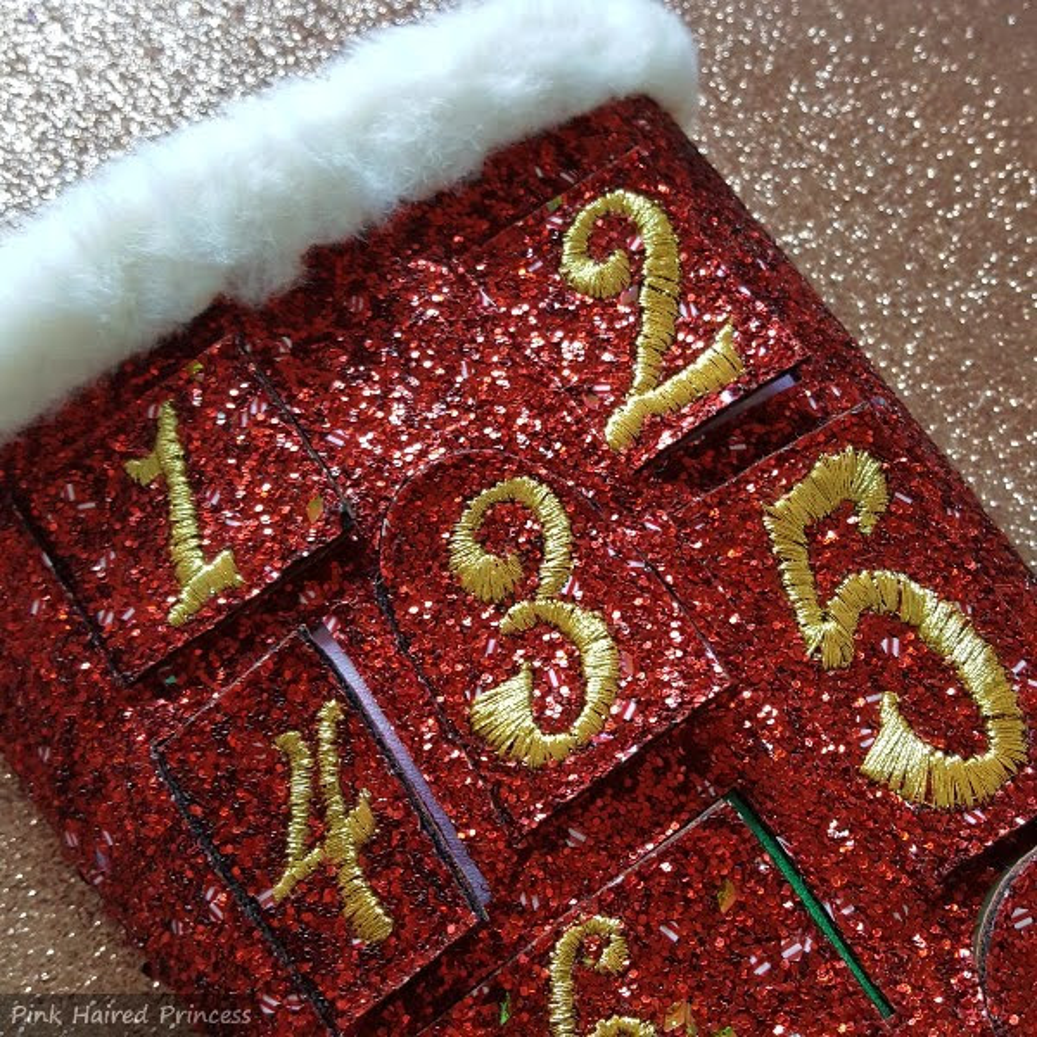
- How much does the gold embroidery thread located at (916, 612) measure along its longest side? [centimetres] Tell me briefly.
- About 4.1 centimetres.
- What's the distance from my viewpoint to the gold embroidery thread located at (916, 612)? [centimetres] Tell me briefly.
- 20.4 centimetres from the camera.
